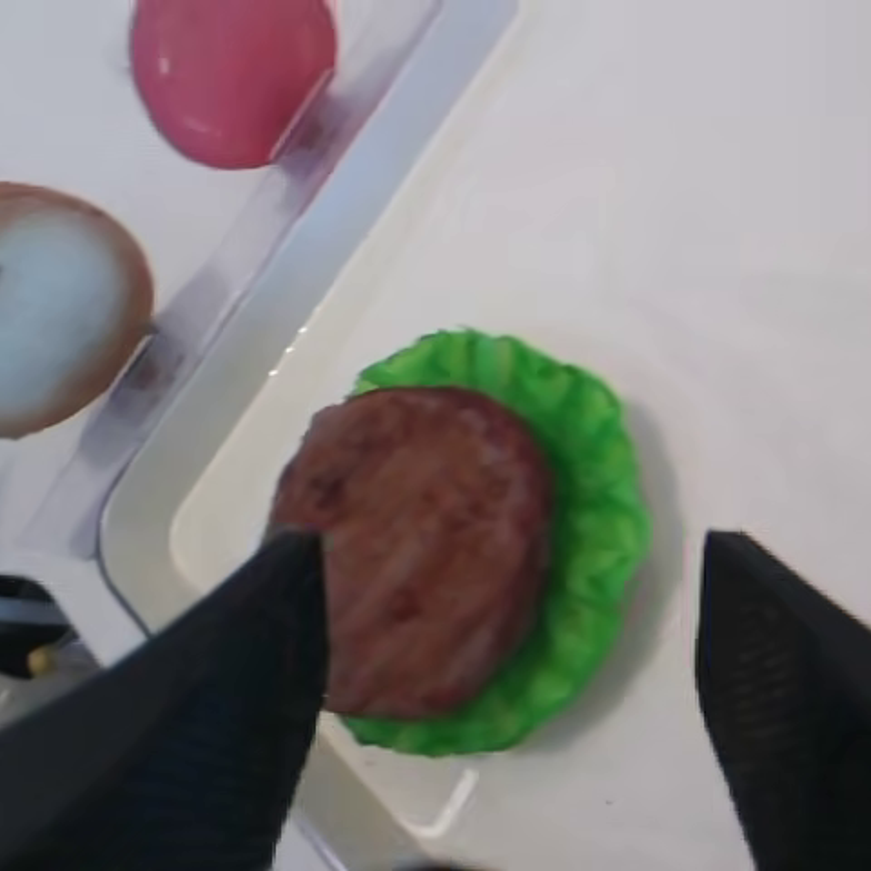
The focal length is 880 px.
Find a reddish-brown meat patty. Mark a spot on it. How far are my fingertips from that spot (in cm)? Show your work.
Where the fingertips would meet: at (510, 589), depth ≈ 12.2 cm
Reddish-brown meat patty: at (425, 485), depth ≈ 22.8 cm
Ahead = object depth - fingertip depth = 22.8 - 12.2 = 10.6 cm
Right of the fingertips ≈ -2.2 cm
Down from the fingertips ≈ -0.5 cm
Total distance = √(ahead² + right² + down²) = √(10.6² + (-2.2)² + (-0.5)²) = 10.8 cm
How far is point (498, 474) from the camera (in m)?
0.225
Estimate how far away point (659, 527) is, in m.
0.249
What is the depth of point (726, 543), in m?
0.113
